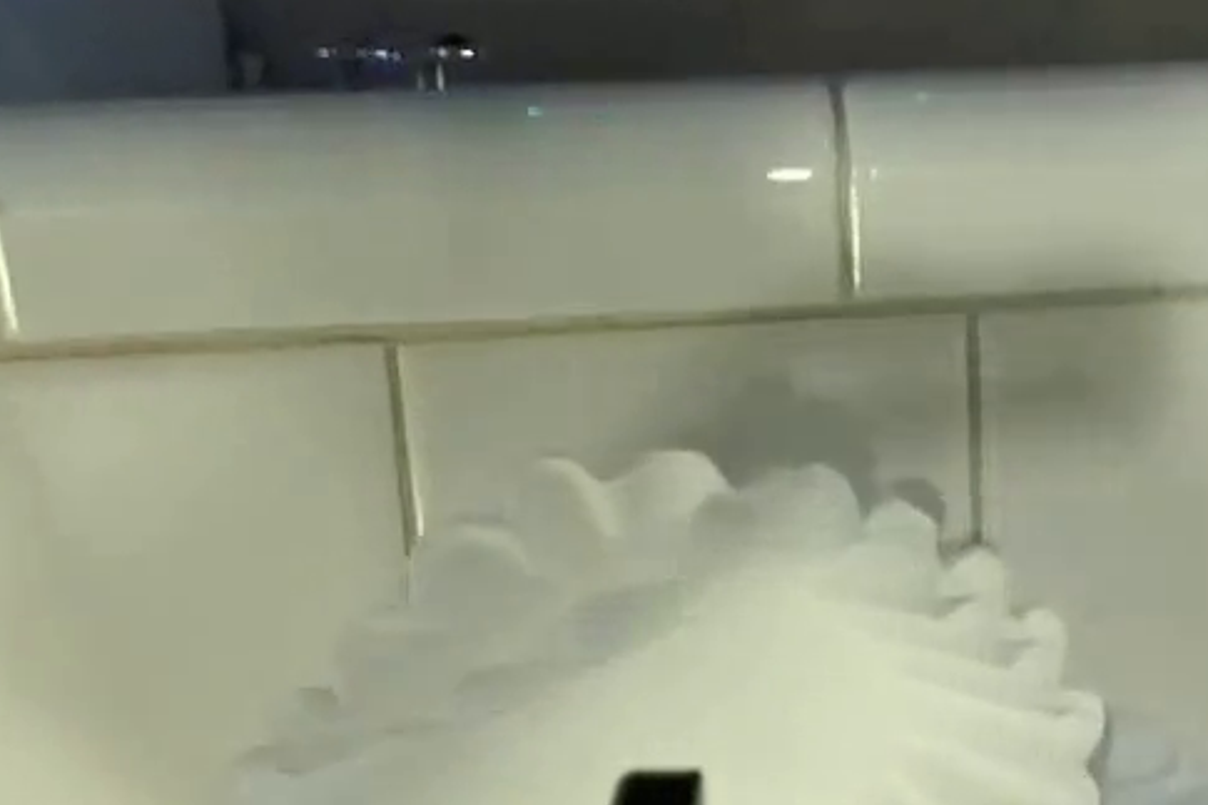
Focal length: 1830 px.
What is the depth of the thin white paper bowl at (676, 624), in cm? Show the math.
Actual size ≈ 14.6 cm
Edges: (263, 750), (1097, 792)
Size in pixels = √((1097 − 263)² + (792 − 750)²) = 835 px
Distance from the camera = focal length × actual size / size in pixels = 1830 × 14.6 / 835 = 32.0 cm
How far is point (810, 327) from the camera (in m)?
0.356
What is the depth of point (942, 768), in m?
0.353
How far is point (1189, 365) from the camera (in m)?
0.369
